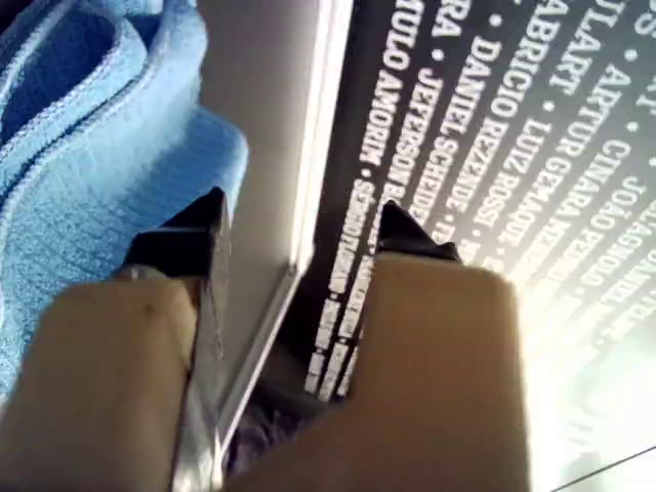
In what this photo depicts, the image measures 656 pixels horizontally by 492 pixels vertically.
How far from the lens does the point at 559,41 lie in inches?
20.64

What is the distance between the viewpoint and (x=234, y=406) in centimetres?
72.3

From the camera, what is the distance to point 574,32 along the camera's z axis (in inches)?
20.17

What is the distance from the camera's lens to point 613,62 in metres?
0.521

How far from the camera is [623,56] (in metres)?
0.514

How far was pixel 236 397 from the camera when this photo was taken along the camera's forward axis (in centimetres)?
73.1
